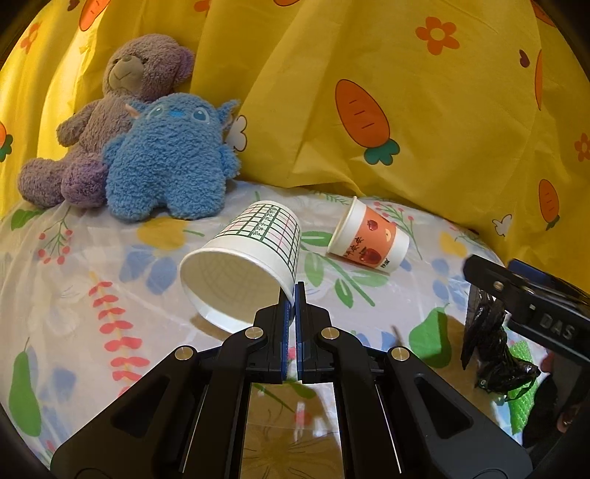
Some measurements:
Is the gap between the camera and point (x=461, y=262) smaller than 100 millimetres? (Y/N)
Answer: N.
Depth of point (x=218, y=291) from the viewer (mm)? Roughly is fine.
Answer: I'd estimate 138 millimetres.
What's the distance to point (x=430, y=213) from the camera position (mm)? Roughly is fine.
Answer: Its depth is about 380 millimetres.
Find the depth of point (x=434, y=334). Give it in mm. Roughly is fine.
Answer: I'd estimate 188 millimetres.
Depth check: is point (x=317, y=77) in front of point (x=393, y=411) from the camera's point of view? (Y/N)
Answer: N.
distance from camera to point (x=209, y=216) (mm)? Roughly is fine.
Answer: Roughly 271 millimetres from the viewpoint.
